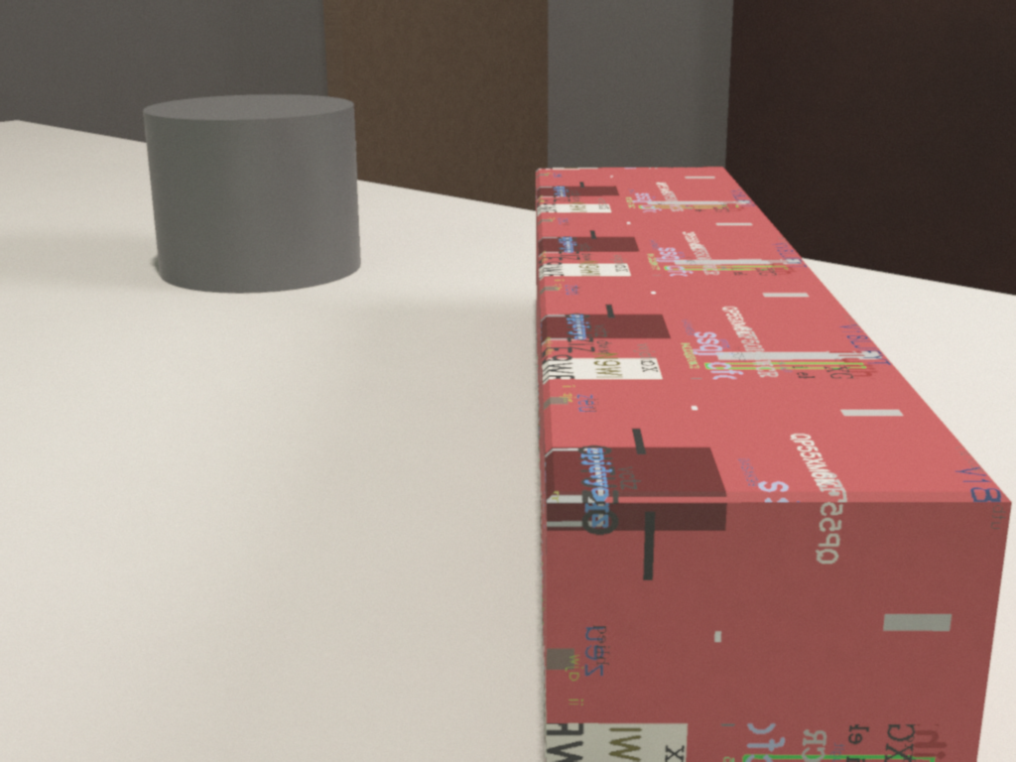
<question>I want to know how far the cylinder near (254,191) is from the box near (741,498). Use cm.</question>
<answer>23.1</answer>
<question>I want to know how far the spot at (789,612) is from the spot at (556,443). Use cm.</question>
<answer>3.1</answer>
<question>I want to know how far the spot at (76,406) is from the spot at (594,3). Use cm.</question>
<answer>286.6</answer>
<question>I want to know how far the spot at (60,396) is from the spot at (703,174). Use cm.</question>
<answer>15.4</answer>
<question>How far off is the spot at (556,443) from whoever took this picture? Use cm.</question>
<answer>14.0</answer>
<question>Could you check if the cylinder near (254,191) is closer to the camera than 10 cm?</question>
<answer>No</answer>
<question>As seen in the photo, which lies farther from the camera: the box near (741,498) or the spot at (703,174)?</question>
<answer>spot at (703,174)</answer>
